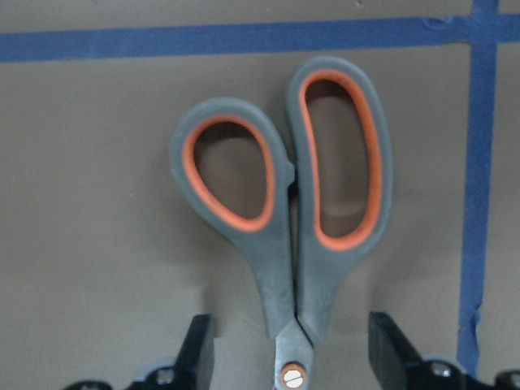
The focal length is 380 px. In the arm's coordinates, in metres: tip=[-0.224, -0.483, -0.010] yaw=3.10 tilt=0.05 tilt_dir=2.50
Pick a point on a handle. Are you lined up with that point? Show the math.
Handle: at (326, 256)
Spot straight below the gripper: (289, 332)
Error right in the picture ~ 0.012 m
Error up in the picture ~ 0.038 m
Picture right, in the arm's axes = (cos(yaw), sin(yaw)) = (cos(3.10), sin(3.10)) = (-0.999, 0.042)
Picture up, in the arm's axes = (-sin(yaw), cos(yaw)) = (-0.042, -0.999)
Move = error right * picture right + error up * picture up = 0.012 * (-0.999, 0.042) + 0.038 * (-0.042, -0.999) = (-0.014, -0.037) m
Goal = tip + move = (-0.224, -0.483) + (-0.014, -0.037) = (-0.238, -0.520) m
Distance to move = sqrt((-0.014)**2 + (-0.037)**2) = 0.040 m
Lined up (within 0.02 m)? 0.040 >= 0.02, so no
